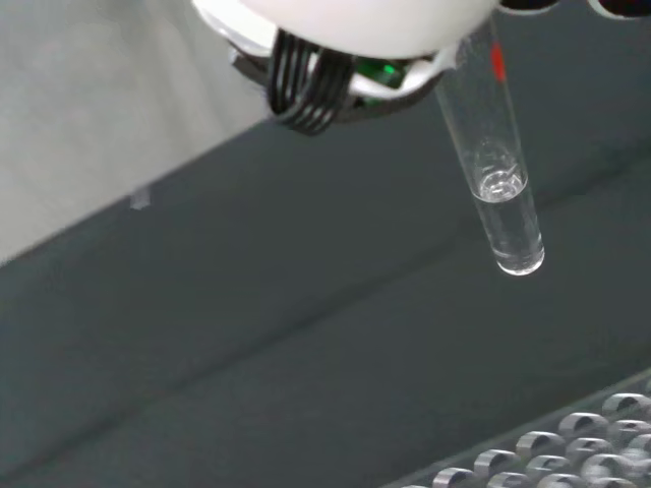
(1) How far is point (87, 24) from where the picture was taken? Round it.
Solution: about 0.71 m
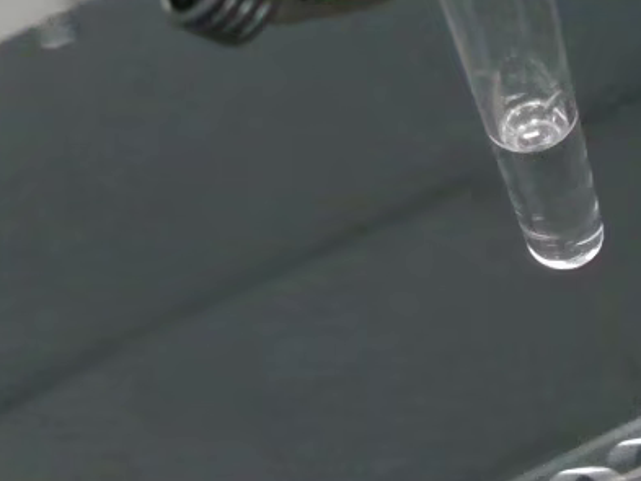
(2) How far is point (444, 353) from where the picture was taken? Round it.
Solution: about 0.48 m
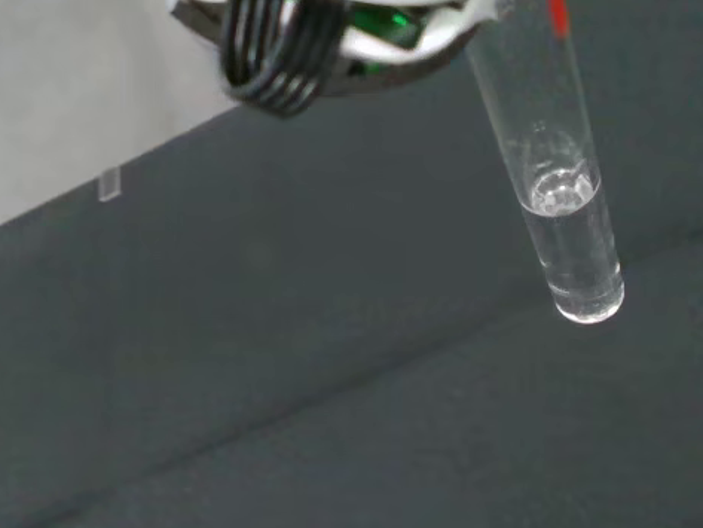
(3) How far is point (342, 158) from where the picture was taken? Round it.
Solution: about 0.68 m
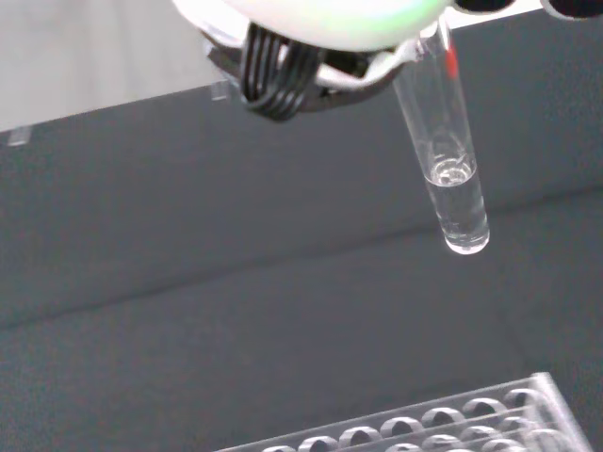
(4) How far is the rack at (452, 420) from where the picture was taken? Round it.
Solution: about 0.34 m
